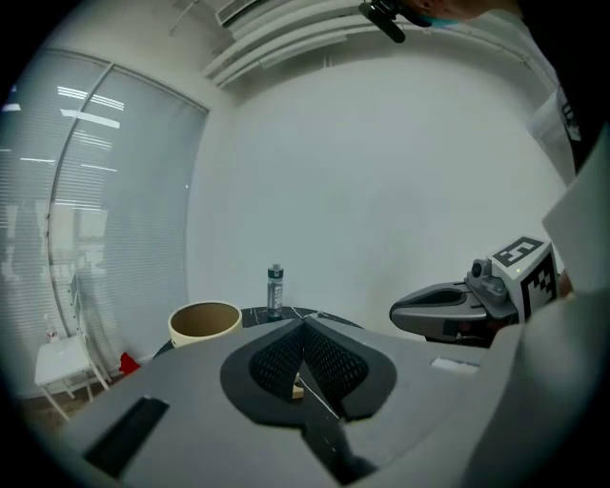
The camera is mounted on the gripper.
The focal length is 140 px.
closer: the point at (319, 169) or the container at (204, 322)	the container at (204, 322)
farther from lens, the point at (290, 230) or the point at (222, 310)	the point at (290, 230)
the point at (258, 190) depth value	1013 mm
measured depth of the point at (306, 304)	865 mm
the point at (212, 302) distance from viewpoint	371 mm
